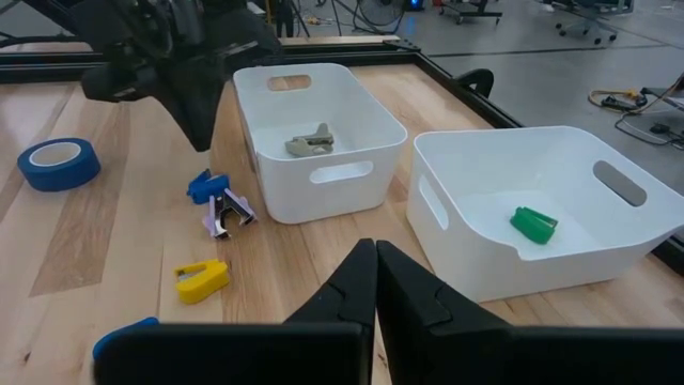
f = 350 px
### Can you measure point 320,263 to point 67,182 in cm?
Approximately 26.5 cm.

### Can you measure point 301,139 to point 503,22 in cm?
Approximately 512.7 cm.

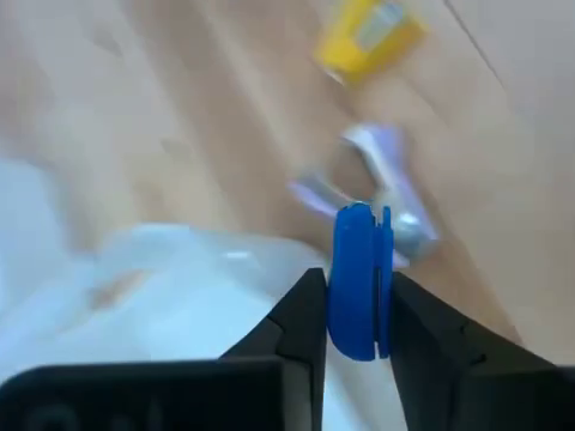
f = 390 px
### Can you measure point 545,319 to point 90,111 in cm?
Approximately 24.8 cm.

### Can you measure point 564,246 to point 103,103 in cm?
Approximately 23.6 cm.

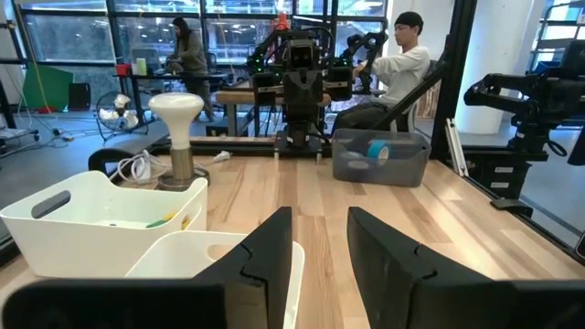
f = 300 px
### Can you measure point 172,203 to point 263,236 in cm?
Approximately 39.2 cm.

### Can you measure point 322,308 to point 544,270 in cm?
Approximately 28.7 cm.

